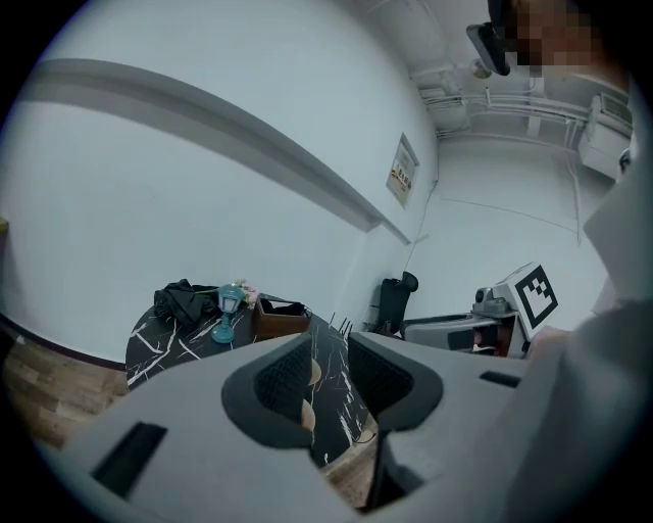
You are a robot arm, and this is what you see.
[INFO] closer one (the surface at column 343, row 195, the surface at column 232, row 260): surface at column 232, row 260
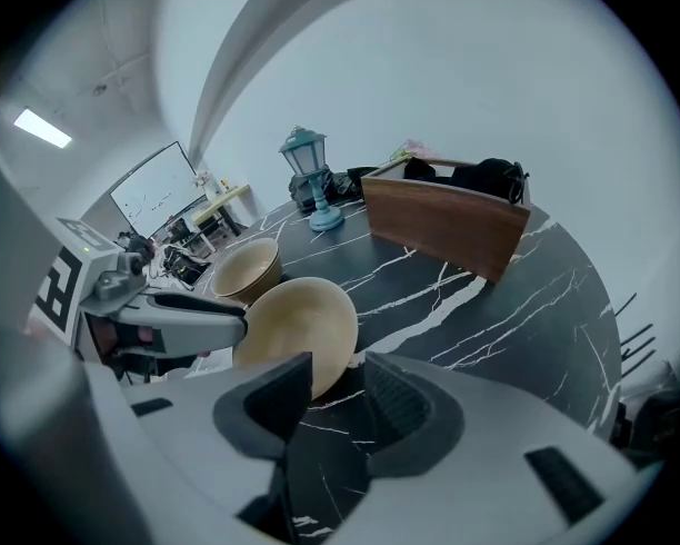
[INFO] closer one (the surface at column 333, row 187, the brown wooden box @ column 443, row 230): brown wooden box @ column 443, row 230
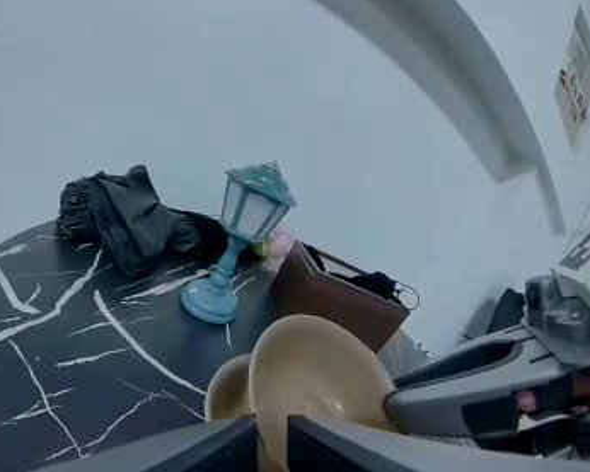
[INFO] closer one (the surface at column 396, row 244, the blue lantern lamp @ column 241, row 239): blue lantern lamp @ column 241, row 239
